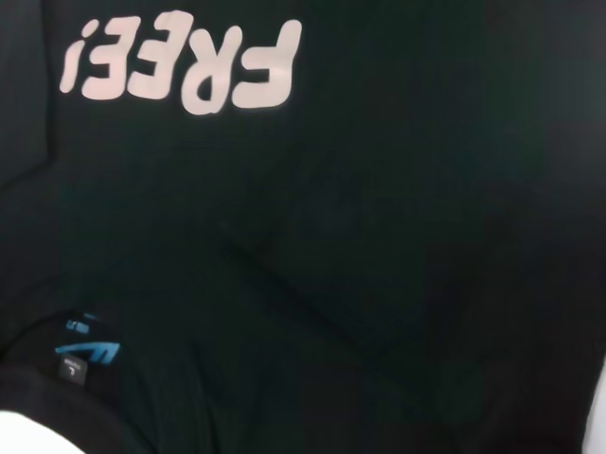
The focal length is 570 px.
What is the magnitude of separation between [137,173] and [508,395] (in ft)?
0.721

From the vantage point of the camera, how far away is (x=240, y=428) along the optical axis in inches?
9.82

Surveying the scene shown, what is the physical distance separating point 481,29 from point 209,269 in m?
0.163

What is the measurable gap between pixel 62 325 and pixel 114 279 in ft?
0.134

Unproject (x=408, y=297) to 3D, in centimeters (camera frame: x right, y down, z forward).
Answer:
(4.0, 2.8, 22.9)

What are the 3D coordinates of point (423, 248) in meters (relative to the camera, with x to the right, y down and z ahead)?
(0.046, 0.008, 0.230)

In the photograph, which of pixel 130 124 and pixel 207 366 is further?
pixel 130 124

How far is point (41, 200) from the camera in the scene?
35.0 centimetres

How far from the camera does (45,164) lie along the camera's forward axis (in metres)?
0.357

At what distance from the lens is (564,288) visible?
0.667ft

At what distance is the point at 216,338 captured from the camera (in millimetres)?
267

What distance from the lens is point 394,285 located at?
9.16 inches

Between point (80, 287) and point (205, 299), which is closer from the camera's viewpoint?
point (205, 299)

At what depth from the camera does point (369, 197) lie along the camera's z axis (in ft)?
0.813

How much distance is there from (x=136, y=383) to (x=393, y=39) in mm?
204

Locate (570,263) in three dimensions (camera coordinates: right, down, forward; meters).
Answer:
(0.092, 0.012, 0.204)

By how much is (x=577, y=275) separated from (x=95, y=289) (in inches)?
9.26

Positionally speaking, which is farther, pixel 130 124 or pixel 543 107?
pixel 130 124

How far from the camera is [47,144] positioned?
361 mm

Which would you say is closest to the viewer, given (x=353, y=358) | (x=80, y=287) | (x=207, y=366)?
(x=353, y=358)

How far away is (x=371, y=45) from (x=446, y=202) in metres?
0.087

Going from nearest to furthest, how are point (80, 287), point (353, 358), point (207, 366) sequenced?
1. point (353, 358)
2. point (207, 366)
3. point (80, 287)

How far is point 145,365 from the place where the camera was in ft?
0.924
